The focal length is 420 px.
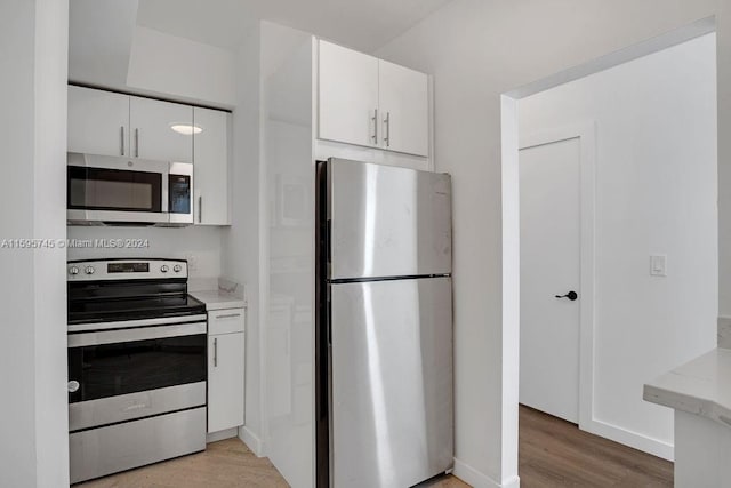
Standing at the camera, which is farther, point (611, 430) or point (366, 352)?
point (611, 430)

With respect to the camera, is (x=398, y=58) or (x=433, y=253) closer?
(x=433, y=253)

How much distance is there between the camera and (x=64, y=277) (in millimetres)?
1442

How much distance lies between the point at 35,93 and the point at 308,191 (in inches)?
46.0

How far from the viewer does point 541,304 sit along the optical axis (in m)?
3.13

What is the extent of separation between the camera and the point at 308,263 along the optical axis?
6.59ft

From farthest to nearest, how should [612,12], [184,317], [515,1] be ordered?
[184,317]
[515,1]
[612,12]

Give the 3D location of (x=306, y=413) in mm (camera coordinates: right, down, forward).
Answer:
(-285, 818, 2027)

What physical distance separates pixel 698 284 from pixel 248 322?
2651 mm

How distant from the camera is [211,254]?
321 cm

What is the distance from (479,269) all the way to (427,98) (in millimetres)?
1033

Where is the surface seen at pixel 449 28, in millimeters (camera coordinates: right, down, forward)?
(471, -1212, 2352)

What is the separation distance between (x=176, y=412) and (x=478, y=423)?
174cm

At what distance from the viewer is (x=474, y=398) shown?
2215 millimetres

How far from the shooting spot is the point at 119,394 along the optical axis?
7.64 feet

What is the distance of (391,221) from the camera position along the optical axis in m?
2.06

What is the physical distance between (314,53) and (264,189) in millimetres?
883

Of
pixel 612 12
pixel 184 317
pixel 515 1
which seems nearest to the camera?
pixel 612 12

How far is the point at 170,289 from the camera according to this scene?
2906 mm

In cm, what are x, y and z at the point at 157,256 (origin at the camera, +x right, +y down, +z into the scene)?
(-150, 9, 301)

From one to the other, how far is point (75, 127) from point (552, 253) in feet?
10.7

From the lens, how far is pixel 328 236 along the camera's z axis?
1.90m

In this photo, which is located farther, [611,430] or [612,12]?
[611,430]
